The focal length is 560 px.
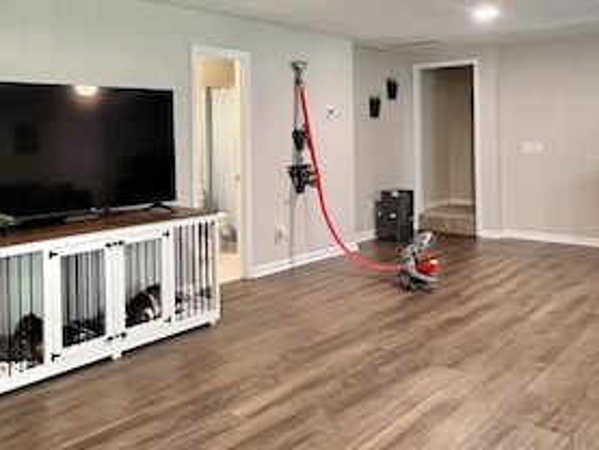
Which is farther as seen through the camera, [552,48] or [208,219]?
[552,48]

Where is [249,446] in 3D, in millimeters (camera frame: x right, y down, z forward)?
(-255, 944, 2632)

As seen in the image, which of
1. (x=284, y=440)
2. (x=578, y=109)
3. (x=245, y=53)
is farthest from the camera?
(x=578, y=109)

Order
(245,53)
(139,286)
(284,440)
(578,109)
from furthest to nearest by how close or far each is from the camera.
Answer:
(578,109) > (245,53) > (139,286) > (284,440)

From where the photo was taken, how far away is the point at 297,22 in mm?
5177

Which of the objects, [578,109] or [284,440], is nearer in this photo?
[284,440]

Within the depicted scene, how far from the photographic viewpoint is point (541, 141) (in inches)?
283

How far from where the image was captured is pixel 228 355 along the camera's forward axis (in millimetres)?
3605

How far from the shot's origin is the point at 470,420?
2984 millimetres

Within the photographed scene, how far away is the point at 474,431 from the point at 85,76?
10.3 ft

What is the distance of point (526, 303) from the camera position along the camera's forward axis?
4854 mm

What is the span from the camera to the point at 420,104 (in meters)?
8.05

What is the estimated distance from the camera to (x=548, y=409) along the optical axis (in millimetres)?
3135

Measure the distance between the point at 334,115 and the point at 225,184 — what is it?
56.3 inches

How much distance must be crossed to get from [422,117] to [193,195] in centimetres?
451

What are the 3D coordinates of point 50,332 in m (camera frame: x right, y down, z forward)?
(-1.42, 0.59, 3.08)

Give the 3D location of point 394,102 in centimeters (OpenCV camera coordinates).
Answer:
(121, -171, 768)

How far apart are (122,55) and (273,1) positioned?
1.26 m

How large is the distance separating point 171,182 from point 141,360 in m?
1.26

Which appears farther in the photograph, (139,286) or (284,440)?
(139,286)

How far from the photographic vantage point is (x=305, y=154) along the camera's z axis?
5830 mm

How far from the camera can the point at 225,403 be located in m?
3.01

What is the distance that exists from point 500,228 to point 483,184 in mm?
566
